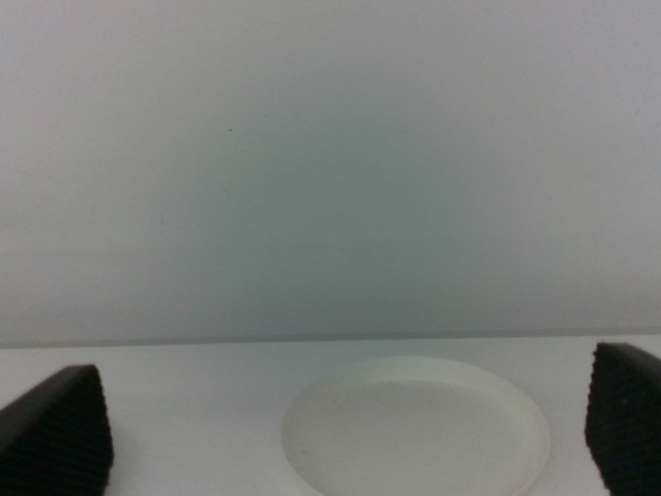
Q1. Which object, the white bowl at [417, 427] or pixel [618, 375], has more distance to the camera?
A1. The white bowl at [417, 427] lies farther out.

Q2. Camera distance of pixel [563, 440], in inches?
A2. Around 18.0 inches.

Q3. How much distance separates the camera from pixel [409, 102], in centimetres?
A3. 59.3 centimetres from the camera.

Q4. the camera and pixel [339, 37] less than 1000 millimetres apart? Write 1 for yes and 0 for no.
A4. 1

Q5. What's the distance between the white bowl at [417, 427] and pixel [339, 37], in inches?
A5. Approximately 13.8 inches.

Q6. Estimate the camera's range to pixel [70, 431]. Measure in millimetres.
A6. Roughly 104 millimetres from the viewpoint.

